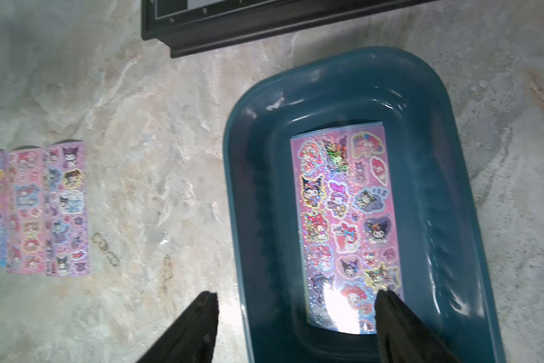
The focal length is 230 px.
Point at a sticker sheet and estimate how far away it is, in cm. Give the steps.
Pixel: (348, 223)
Edge pixels: (300, 235), (395, 225)
Size in the image = sqrt((395 - 300)^2 + (235 - 225)^2) = 96 px
Actual size ≈ 8.6 cm
Depth = focal length * actual size / size in the image = 230 * 8.6 / 96 = 20.6 cm
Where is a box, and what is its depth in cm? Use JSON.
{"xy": [457, 216], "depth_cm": 16.1}
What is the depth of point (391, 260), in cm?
20.5
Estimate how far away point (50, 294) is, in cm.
32.4
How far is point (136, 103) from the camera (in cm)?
29.0
